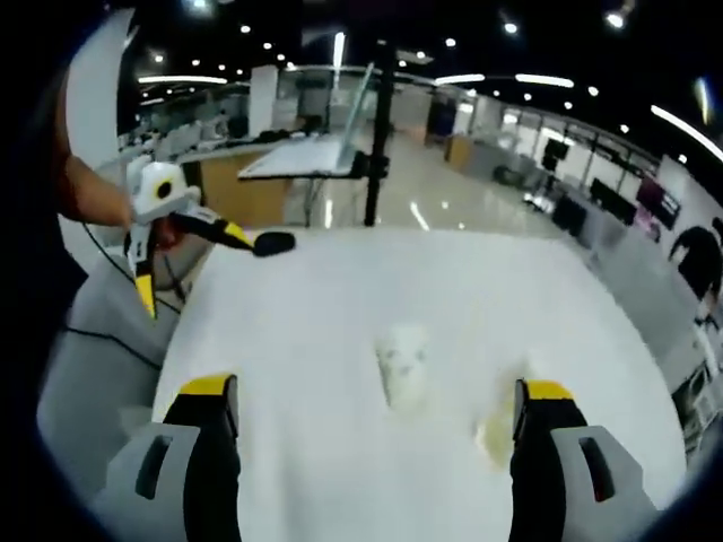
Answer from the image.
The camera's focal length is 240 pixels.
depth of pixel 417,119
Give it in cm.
519.9 cm
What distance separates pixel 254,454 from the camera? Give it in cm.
19.1 cm
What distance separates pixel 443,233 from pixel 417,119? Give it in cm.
609.7 cm
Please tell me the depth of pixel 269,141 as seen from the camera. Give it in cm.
154.0 cm
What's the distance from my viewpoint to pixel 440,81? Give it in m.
4.306 m
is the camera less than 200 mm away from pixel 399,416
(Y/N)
N
